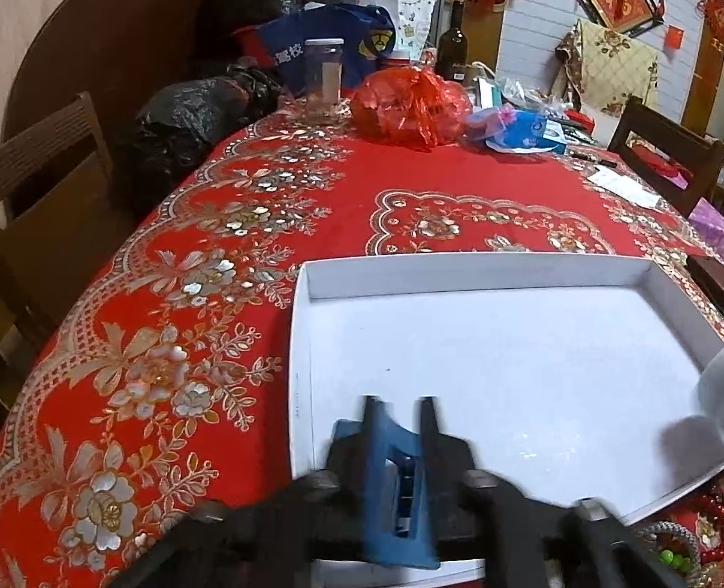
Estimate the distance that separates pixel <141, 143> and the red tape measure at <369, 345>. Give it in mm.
I don't see any red tape measure in this image.
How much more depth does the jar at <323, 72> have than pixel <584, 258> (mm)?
Approx. 352 mm
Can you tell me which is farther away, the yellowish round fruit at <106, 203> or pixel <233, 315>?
There isn't a yellowish round fruit in this view.
